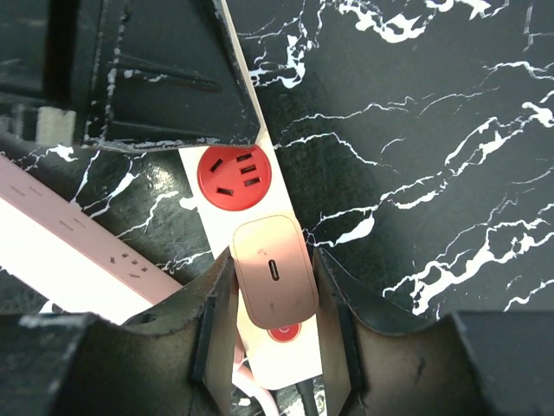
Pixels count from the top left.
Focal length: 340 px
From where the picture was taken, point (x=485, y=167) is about 21 cm away.
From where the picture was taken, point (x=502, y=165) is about 21 cm away.
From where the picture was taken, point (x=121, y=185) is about 19 cm away.
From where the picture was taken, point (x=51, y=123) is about 8 cm away.
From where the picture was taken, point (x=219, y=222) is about 17 cm away.
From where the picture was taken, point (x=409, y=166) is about 21 cm away.
